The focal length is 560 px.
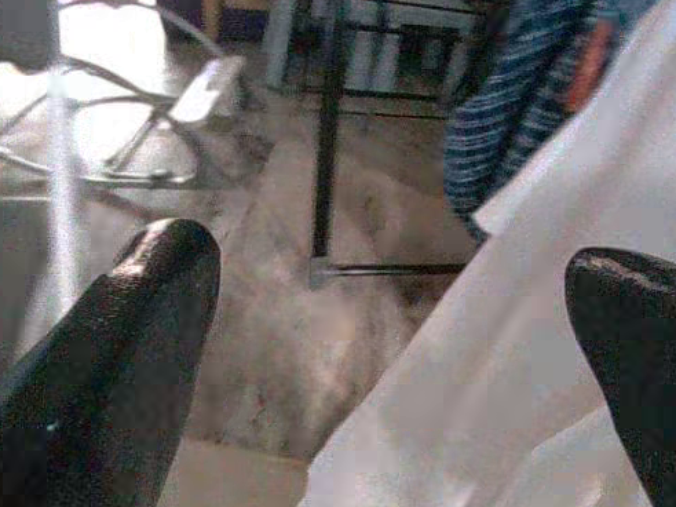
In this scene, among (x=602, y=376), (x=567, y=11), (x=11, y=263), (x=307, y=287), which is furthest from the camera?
(x=307, y=287)

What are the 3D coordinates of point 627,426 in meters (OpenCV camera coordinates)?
(0.043, 0.026, 0.082)

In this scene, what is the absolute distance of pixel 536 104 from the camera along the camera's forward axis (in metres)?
0.422

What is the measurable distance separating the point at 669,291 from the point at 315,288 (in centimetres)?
94.6

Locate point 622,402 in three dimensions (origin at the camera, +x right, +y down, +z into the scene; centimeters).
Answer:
(4.4, 2.3, 8.4)

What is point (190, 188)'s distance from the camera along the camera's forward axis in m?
1.123

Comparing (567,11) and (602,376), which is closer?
(602,376)

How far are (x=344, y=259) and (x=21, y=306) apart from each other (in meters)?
0.670

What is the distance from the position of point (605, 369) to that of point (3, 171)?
1257mm

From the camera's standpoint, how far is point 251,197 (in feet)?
3.850

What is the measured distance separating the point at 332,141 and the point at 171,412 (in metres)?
0.829

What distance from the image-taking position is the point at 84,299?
7.2 cm

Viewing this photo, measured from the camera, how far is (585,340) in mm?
96

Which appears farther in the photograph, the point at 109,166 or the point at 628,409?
the point at 109,166

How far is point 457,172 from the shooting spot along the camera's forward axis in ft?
1.593

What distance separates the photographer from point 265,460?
785 millimetres

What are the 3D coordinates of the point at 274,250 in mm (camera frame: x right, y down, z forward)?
(-121, -7, 1070)

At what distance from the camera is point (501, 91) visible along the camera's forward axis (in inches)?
16.72

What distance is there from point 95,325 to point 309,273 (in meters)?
0.967

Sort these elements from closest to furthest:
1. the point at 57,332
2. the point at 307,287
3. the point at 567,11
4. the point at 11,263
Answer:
the point at 57,332 < the point at 567,11 < the point at 11,263 < the point at 307,287

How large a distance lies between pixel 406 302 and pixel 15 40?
29.14 inches

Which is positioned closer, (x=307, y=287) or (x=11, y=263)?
(x=11, y=263)

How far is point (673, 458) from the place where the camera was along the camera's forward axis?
71 mm
